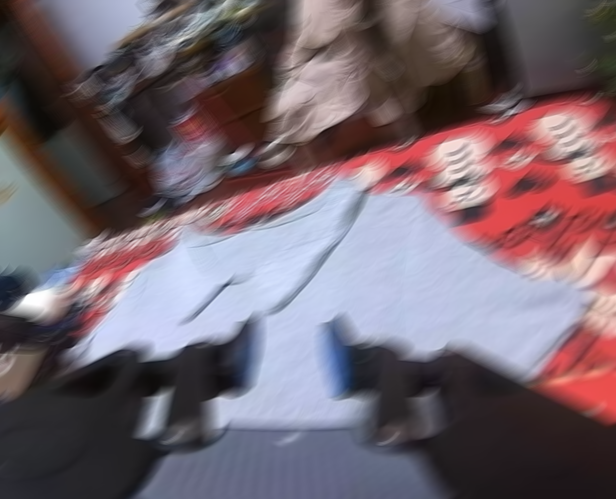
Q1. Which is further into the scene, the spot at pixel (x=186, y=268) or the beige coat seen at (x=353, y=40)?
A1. the beige coat seen at (x=353, y=40)

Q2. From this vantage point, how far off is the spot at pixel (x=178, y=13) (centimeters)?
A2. 162.6 centimeters

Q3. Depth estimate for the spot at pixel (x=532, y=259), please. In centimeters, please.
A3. 23.6 centimeters

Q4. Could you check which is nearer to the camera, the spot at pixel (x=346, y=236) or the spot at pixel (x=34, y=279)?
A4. the spot at pixel (x=346, y=236)

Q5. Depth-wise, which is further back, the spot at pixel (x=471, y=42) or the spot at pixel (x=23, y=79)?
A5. the spot at pixel (x=23, y=79)

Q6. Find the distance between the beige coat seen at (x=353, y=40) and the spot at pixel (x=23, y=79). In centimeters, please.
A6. 320.8 centimeters

